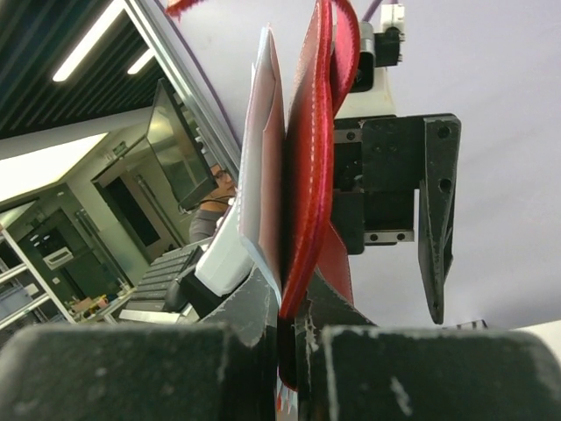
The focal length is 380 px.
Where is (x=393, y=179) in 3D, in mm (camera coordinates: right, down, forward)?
(77, -21, 257)

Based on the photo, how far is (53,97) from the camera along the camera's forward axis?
3576mm

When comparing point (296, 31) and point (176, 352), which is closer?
point (176, 352)

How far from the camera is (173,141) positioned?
734mm

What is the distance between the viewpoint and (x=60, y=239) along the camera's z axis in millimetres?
4652

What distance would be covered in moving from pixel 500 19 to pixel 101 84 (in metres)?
4.118

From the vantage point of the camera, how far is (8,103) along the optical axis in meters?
3.214

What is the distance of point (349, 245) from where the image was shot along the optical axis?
280 mm

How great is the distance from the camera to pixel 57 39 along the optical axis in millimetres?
2800

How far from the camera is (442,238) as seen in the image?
0.709 feet

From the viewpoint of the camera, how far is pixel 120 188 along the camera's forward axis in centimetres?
492.5

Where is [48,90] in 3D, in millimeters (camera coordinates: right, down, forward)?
(-2045, -1057, 3392)

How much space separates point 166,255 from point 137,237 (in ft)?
14.462

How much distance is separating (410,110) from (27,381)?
66.0 cm

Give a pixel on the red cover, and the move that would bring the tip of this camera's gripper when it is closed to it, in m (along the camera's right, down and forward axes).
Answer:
[311, 175], offset (0.004, -0.025, -0.062)

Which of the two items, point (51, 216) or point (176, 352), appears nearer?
point (176, 352)

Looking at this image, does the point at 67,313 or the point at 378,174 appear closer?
the point at 378,174
